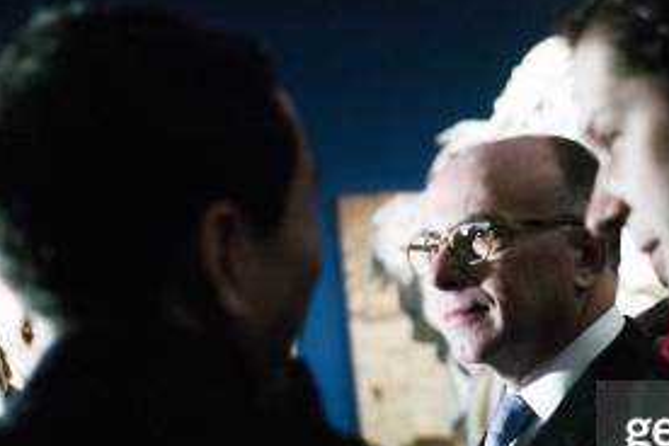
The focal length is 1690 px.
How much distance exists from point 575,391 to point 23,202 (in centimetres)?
101

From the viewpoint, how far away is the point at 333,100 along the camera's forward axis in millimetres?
5823

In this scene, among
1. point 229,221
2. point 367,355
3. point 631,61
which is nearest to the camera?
point 229,221

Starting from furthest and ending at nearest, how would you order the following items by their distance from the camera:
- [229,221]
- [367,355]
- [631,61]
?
[367,355]
[631,61]
[229,221]

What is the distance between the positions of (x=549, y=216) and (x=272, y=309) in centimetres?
110

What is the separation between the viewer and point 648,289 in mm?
3107

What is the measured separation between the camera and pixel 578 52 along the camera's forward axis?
4.93ft

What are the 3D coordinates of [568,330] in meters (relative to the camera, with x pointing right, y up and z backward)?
(0.29, -0.14, -2.11)

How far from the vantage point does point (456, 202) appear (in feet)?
7.24

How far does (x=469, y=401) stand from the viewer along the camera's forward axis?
18.1 ft

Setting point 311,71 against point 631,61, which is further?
point 311,71

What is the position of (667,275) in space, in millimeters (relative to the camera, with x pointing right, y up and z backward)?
(293, -46, -1471)

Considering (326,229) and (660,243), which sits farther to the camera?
(326,229)

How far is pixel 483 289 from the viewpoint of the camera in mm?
2137

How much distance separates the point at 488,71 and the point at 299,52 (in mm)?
653

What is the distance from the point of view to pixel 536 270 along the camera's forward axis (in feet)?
7.00

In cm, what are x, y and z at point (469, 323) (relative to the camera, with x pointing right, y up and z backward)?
(17, -13, -214)

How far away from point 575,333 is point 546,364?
6 cm

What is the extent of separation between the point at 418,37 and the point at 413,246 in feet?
12.1

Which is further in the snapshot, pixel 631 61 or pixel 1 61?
pixel 631 61

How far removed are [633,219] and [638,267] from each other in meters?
1.70

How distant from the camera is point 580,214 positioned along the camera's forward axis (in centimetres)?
219

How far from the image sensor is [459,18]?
5884 millimetres
